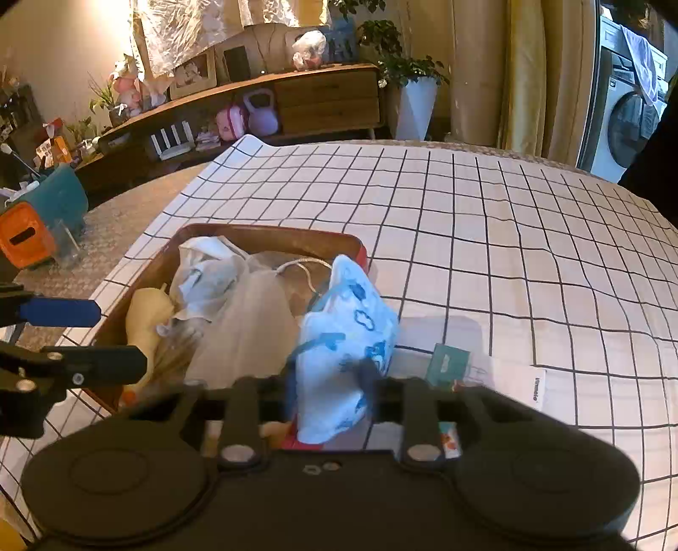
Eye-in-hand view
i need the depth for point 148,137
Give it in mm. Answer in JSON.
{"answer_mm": 1531}
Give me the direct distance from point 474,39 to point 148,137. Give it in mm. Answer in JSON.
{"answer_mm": 1883}
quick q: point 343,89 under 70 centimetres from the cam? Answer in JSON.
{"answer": false}
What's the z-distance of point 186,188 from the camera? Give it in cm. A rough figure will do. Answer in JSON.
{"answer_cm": 46}
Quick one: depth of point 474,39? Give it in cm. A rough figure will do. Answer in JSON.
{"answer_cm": 102}
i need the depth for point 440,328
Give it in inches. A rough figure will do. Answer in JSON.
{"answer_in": 9}
